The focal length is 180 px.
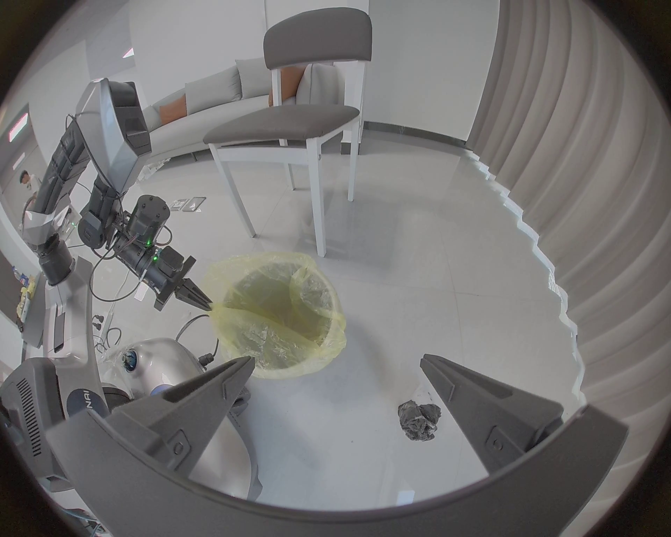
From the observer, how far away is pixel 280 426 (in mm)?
378

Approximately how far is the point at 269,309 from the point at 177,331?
452 millimetres

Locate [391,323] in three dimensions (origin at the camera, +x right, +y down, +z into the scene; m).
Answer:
(0.176, 0.169, 0.527)

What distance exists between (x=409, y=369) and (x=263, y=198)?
3.224 ft

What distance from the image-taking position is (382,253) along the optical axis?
667 mm

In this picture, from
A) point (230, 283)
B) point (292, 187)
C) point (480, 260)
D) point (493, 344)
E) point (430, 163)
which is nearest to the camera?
point (230, 283)

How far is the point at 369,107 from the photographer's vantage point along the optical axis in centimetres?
134.6

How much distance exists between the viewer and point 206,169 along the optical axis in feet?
3.828

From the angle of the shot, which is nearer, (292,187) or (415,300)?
(415,300)

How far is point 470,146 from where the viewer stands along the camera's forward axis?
135.6 cm

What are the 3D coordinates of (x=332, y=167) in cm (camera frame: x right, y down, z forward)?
(-0.8, -63.1, 103.8)

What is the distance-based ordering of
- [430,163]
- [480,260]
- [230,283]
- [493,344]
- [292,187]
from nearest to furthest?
[230,283] < [493,344] < [480,260] < [292,187] < [430,163]

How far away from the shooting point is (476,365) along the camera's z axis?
432 mm

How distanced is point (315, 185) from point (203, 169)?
142.9cm

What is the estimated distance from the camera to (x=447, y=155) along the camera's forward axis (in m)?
1.260

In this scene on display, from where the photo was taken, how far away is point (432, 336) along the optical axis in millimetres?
498

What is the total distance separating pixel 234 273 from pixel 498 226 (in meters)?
1.206

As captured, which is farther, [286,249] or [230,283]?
[286,249]

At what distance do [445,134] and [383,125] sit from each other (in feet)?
2.074

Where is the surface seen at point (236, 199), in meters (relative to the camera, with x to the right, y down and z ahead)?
(-0.351, -0.251, 0.578)

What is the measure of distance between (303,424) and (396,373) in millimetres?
290

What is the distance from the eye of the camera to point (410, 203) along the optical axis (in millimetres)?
836
